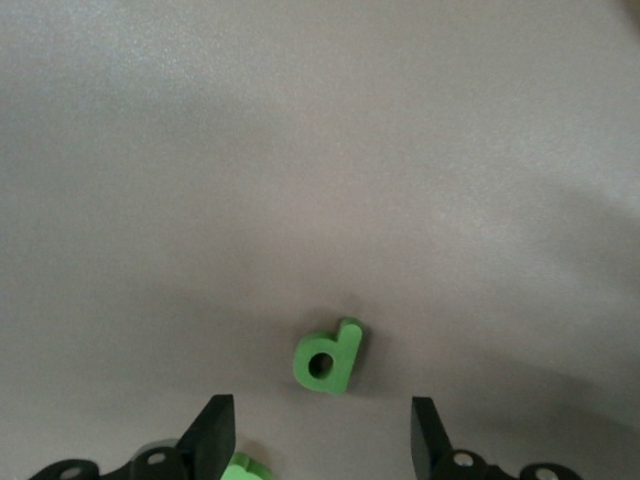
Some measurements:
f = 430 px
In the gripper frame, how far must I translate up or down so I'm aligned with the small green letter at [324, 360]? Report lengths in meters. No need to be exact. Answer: Up by 0.02 meters
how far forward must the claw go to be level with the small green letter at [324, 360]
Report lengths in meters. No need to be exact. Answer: Approx. 0.02 meters
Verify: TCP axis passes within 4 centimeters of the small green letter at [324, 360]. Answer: Yes
